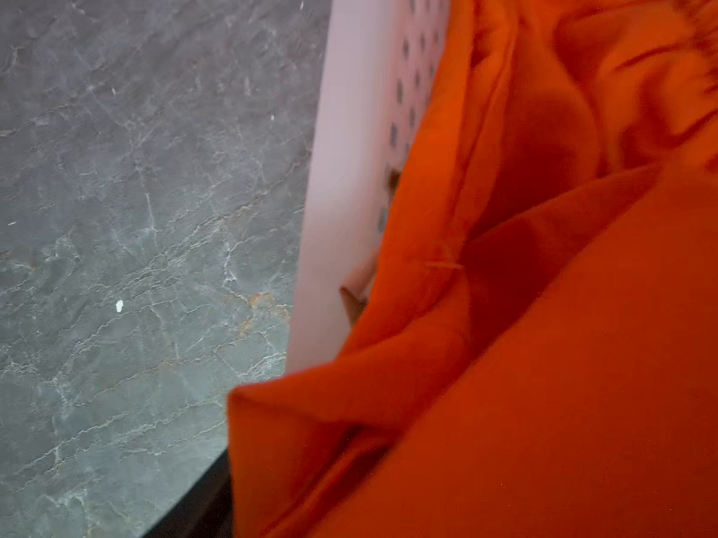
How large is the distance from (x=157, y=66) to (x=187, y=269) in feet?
0.399

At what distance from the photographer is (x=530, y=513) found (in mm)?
60

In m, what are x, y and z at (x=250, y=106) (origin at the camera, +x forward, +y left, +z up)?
(0.181, 0.065, 0.091)

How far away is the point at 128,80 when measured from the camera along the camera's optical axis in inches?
7.71

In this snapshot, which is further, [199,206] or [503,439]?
[199,206]

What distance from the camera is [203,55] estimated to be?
7.31 inches

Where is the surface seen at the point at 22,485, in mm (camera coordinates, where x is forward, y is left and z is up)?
(219, 231, -139)

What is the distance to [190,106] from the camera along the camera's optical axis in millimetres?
188

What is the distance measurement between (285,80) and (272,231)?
0.271ft

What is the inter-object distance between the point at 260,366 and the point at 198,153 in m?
0.128

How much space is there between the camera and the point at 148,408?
0.200 metres

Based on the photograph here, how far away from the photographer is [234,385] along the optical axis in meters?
0.188

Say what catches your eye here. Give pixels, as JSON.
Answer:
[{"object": "basket wall", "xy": [348, 186]}, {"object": "orange shorts", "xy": [596, 372]}]

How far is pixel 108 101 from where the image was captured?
7.83 inches

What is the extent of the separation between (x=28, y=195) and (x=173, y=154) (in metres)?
0.113

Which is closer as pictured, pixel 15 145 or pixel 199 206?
pixel 199 206

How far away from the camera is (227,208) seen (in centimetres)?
18.6

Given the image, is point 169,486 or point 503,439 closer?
point 503,439
